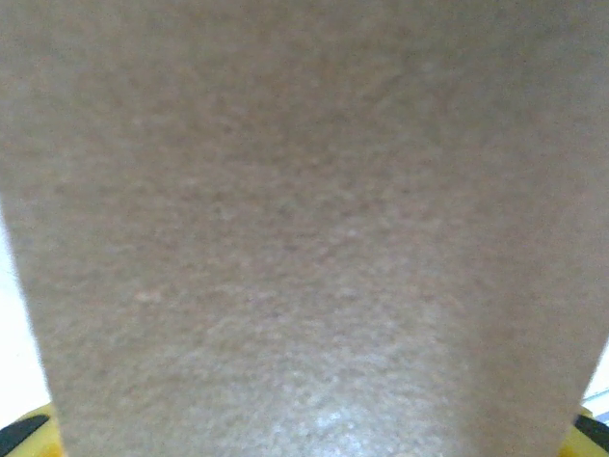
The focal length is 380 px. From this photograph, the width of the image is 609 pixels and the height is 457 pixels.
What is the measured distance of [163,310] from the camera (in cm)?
4.7

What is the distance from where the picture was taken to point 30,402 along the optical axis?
0.762ft

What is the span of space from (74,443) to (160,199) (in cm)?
4.1

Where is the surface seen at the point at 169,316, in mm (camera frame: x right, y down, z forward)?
(-17, 11, 48)

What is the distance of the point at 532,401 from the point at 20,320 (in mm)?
251

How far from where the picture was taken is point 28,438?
56 millimetres

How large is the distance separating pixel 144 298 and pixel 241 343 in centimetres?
1.4

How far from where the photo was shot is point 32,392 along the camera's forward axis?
22.9 centimetres

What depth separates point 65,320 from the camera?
4.8cm

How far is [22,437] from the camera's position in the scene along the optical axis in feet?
0.184

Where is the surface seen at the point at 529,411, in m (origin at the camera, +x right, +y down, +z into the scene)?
(0.032, 0.026, 0.054)

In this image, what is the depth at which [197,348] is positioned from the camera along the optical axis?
0.049 metres

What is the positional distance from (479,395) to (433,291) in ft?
0.063

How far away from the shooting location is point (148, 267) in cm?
4.5

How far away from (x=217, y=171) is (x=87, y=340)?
0.095 ft

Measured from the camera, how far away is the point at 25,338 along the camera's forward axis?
8.46 inches

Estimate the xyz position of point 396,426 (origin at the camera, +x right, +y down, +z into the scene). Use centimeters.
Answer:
(1.3, 2.8, 5.3)
